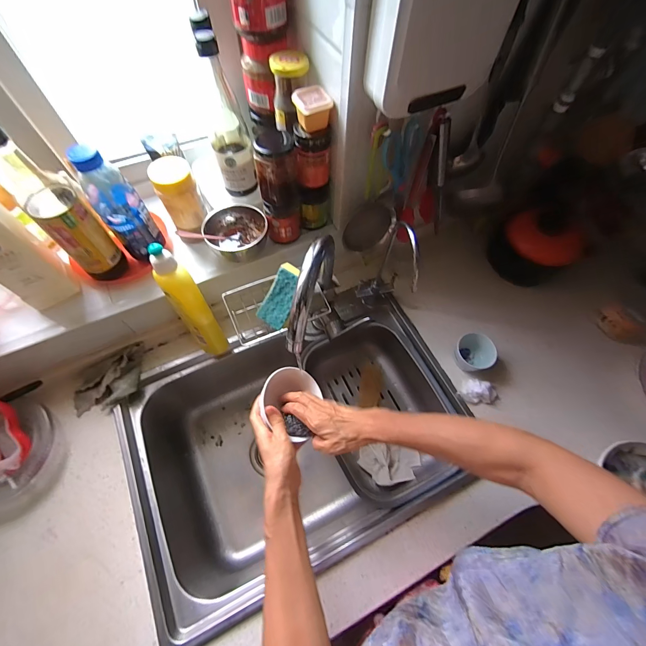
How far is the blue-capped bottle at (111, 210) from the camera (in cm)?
56.4
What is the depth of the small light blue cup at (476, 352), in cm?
66.6
